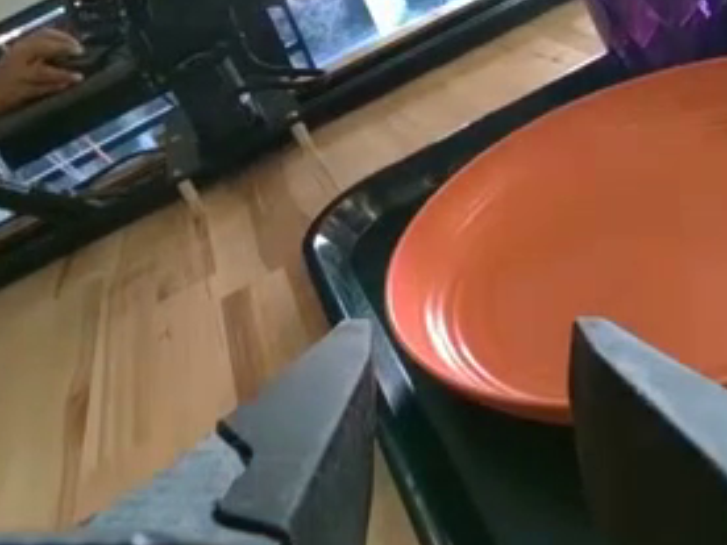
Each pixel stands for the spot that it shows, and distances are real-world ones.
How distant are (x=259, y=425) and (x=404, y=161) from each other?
47.9cm

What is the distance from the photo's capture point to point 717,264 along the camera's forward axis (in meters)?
0.355

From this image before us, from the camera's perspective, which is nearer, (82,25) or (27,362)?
(82,25)

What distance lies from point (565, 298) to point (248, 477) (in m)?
0.333

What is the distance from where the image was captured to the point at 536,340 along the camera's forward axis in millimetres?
366

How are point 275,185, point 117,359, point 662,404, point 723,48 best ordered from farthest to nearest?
point 275,185, point 117,359, point 723,48, point 662,404

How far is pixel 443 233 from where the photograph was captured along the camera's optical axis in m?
0.438

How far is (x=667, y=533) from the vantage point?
0.256 feet

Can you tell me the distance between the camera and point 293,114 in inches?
28.70

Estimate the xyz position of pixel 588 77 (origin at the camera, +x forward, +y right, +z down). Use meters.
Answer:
(0.547, 0.148, -0.128)

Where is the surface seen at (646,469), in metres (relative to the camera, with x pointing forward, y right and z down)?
(0.082, 0.027, 0.019)

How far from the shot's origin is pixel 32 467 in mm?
474

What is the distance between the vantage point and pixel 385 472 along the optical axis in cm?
35.2

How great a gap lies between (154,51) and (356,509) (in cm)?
65.0

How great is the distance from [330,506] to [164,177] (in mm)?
707

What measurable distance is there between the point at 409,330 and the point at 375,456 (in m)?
0.054

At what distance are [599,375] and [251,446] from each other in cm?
4.1

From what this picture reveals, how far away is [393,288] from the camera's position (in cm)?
39.6

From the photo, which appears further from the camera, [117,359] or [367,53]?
[367,53]

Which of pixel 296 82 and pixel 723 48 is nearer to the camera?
pixel 723 48

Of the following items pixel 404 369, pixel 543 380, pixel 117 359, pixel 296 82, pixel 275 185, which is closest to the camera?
pixel 543 380

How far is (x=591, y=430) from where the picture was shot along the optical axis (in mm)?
96

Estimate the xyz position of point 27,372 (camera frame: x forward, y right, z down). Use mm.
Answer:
(576, -220, 65)
